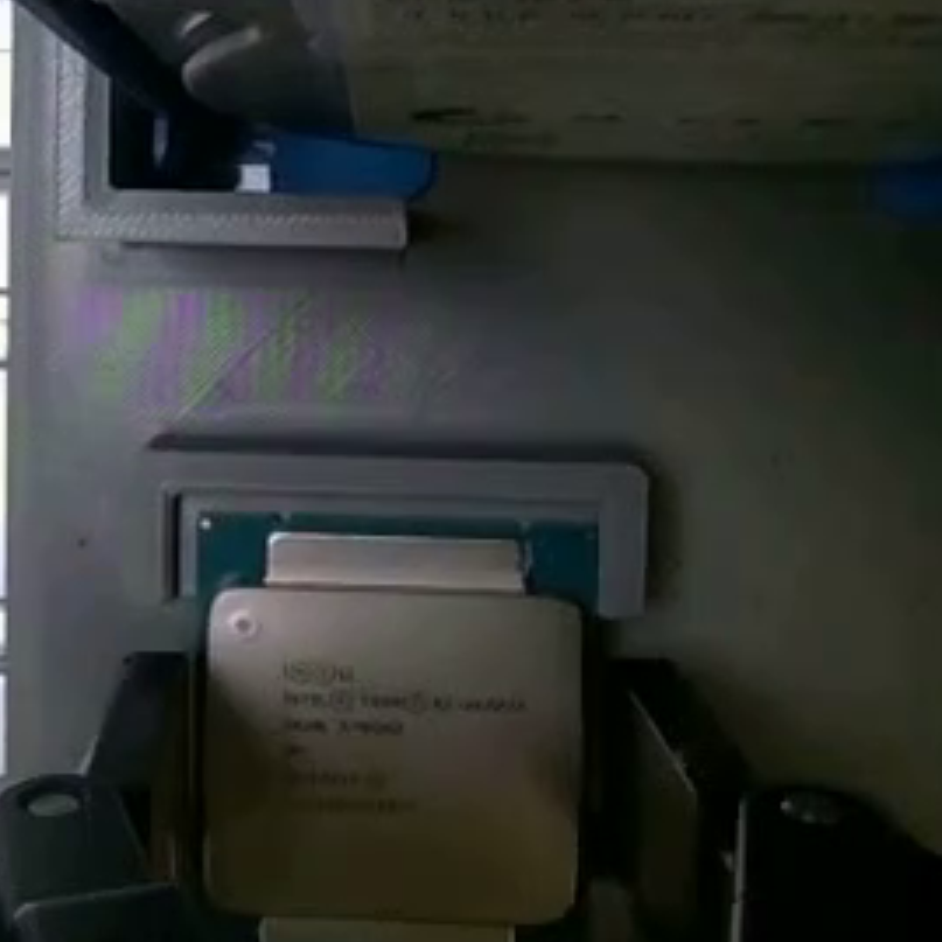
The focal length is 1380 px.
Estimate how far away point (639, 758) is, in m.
0.14
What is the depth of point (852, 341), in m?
0.16
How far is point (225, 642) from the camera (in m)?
0.15
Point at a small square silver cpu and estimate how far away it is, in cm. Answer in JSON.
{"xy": [397, 744], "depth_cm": 14.7}
